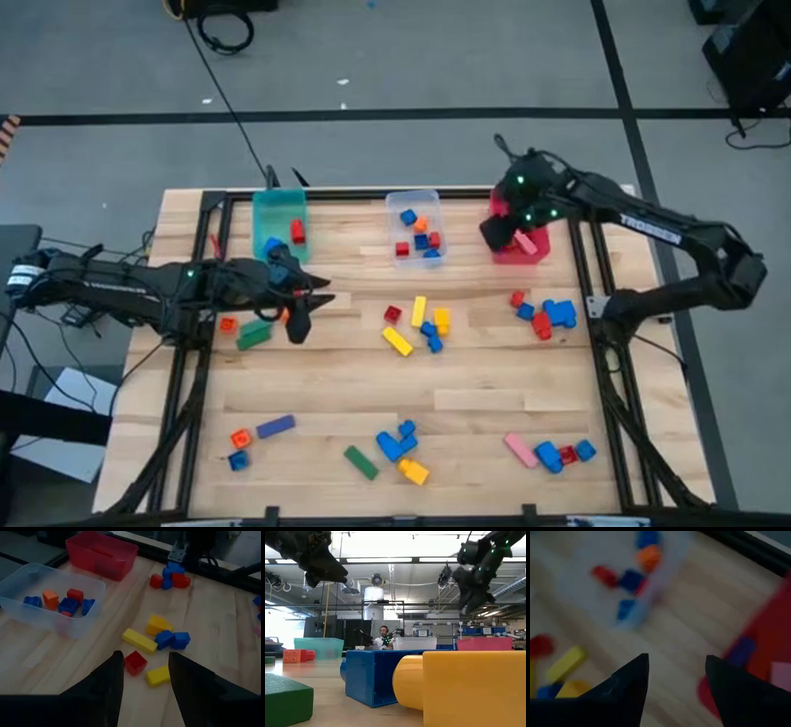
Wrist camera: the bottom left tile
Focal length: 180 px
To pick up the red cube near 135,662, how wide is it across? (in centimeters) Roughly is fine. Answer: 4 centimeters.
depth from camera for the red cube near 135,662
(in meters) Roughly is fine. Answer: 0.31 meters.
